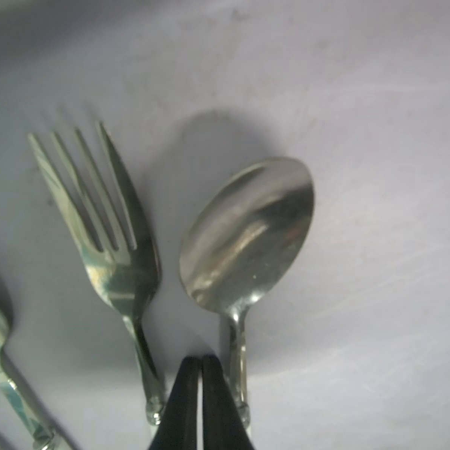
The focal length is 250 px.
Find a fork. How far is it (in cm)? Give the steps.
Pixel: (120, 258)
Endpoints: (90, 280), (156, 252)
Apparent size = √((156 - 90)² + (280 - 252)²) = 72 px
Actual size ≈ 2.3 cm
Depth = focal length × actual size / apparent size = 250 × 2.3 / 72 = 8.0 cm
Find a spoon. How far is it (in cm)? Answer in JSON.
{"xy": [215, 267], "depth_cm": 7.5}
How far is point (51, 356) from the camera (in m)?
0.095
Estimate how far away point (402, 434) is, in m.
0.106
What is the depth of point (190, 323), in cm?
8.7
